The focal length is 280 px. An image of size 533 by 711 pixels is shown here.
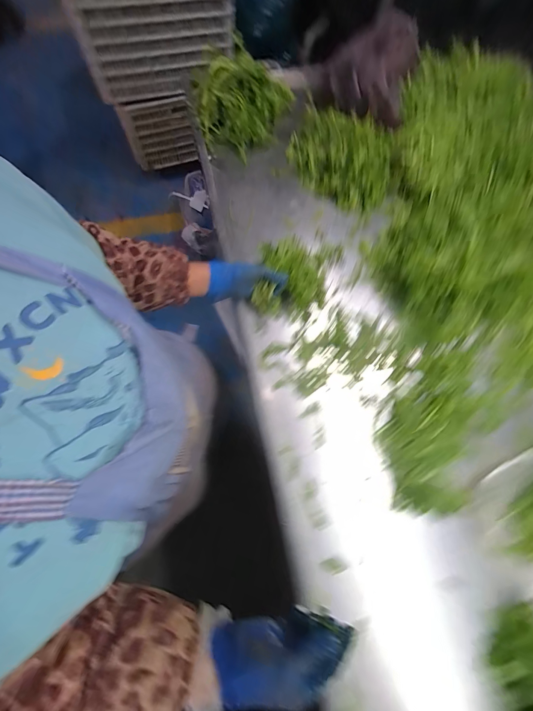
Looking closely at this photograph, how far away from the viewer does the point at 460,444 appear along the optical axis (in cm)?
52.5

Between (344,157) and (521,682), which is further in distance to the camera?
(344,157)

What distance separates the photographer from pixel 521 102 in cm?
74.4

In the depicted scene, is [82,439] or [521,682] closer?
[82,439]

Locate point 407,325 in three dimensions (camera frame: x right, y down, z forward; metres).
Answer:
(0.309, -0.065, 0.607)

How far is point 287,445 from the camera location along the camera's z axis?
1.718 ft

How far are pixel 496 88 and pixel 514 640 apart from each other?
4.019ft

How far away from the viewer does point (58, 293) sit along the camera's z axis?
0.21 metres

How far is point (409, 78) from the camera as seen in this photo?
0.71 metres

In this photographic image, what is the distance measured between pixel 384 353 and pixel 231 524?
2.029 feet

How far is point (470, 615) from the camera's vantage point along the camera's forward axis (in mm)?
464

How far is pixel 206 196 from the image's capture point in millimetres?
1349

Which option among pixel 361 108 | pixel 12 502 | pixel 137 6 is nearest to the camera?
pixel 12 502

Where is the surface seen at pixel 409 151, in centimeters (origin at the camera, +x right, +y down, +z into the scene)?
(33.9, -48.2, 65.6)

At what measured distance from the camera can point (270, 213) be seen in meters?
0.68

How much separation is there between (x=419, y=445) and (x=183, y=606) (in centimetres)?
44.0

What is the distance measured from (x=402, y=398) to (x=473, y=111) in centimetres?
86.6

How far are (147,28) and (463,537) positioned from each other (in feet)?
6.21

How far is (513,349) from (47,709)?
2.893 ft

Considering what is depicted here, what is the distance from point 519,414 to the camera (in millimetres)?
574

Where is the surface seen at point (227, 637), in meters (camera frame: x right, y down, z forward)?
(-0.040, 0.287, 0.282)

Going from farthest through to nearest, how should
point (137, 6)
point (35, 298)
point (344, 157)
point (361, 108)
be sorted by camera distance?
point (137, 6) → point (361, 108) → point (344, 157) → point (35, 298)

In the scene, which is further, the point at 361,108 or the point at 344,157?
the point at 361,108
